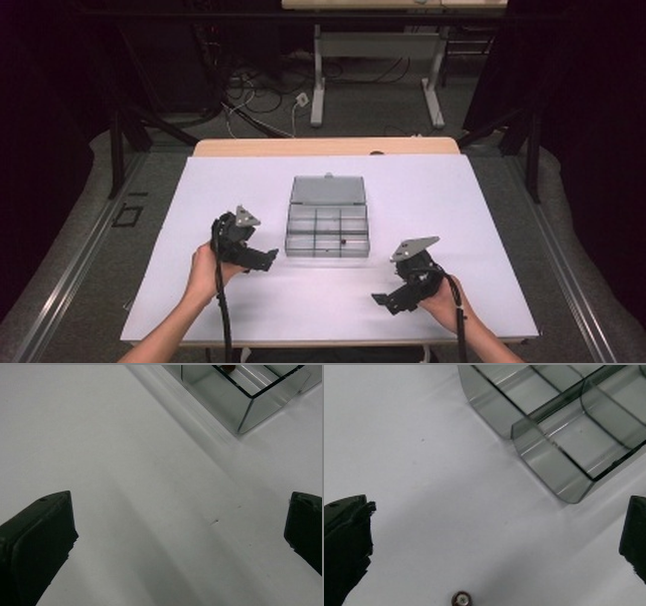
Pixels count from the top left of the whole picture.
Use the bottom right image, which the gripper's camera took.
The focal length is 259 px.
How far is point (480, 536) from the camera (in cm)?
16.4
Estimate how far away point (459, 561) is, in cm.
16.0
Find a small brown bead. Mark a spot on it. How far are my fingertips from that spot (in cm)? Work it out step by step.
Where the fingertips would meet: pixel (501, 506), depth ≈ 11.2 cm
Small brown bead: pixel (462, 601), depth ≈ 14.6 cm
Forward = object depth − fingertip depth = 14.6 − 11.2 = 3.4 cm
Right of the fingertips ≈ -1.9 cm
Down from the fingertips ≈ 5.5 cm
Distance = √(forward² + right² + down²) = √(3.4² + (-1.9)² + 5.5²) = 6.7 cm
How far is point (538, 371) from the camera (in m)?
0.208
